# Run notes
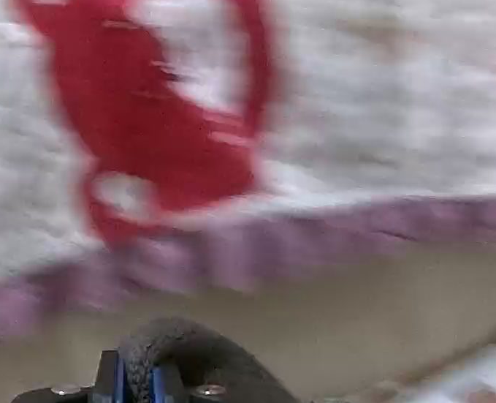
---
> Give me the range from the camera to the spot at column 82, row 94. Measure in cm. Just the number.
37
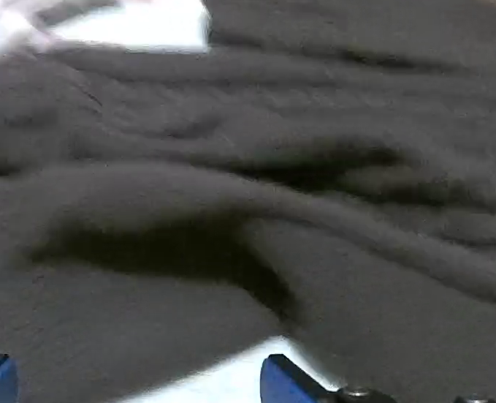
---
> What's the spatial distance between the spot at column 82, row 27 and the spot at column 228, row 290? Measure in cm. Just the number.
27
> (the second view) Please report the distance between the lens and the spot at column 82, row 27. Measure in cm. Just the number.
42
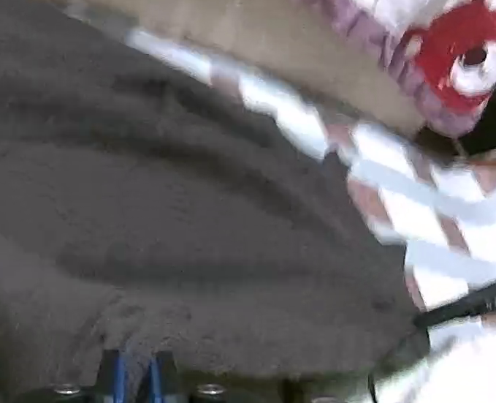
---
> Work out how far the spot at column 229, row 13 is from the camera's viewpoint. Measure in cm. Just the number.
71
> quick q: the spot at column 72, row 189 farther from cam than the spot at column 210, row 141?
no
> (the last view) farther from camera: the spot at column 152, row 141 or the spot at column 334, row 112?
spot at column 334, row 112
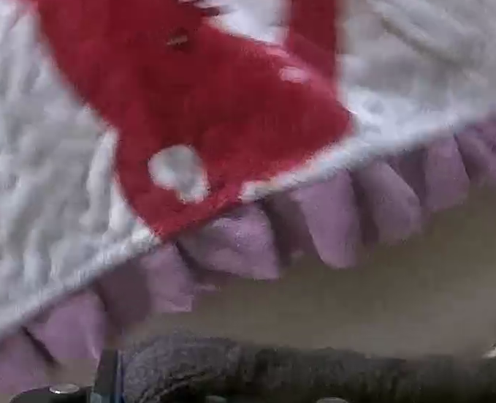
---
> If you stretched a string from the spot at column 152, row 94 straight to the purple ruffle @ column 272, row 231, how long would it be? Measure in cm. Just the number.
11
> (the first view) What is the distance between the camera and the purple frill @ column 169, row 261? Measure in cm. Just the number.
39
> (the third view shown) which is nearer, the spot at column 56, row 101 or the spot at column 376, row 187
spot at column 56, row 101
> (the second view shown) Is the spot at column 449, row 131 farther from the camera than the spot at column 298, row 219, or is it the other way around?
spot at column 449, row 131
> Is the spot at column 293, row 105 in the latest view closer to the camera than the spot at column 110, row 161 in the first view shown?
yes
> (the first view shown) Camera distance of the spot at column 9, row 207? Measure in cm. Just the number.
37
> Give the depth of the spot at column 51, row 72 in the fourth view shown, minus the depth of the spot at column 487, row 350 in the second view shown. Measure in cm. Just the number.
4
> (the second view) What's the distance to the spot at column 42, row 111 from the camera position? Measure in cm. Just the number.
34
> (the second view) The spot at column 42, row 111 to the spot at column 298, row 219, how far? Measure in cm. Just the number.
18
